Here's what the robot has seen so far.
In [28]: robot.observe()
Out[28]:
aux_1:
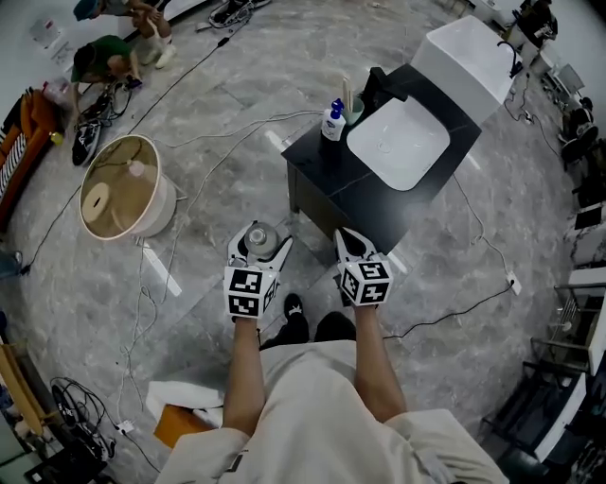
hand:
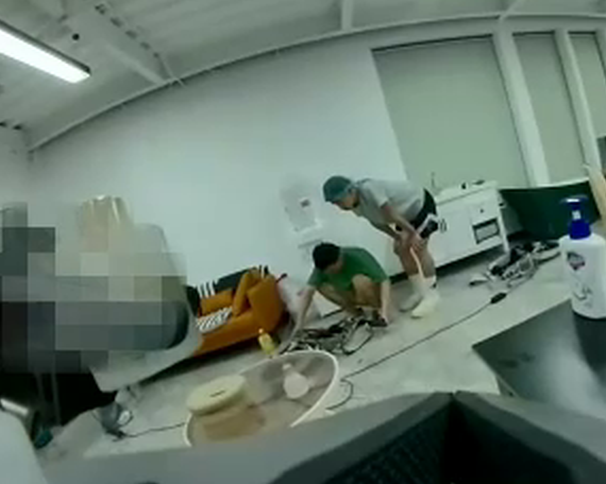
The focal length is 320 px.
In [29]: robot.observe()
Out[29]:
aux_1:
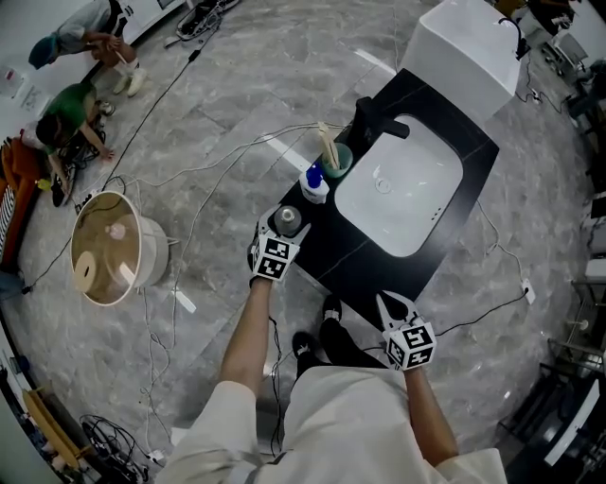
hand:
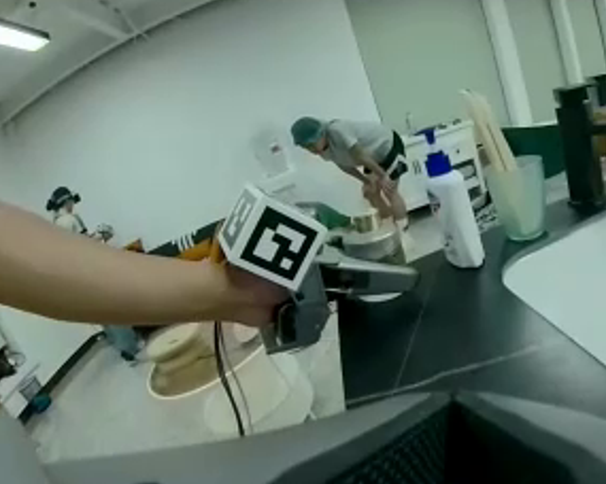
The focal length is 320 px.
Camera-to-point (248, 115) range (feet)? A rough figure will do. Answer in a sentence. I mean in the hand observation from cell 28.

It's roughly 11 feet from the lens.

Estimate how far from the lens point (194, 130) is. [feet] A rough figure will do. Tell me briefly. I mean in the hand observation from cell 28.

Roughly 11 feet.

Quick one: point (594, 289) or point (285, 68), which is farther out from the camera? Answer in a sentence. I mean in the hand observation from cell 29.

Point (285, 68) is further away.

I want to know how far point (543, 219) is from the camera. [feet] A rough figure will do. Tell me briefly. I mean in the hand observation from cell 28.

8 feet from the camera.

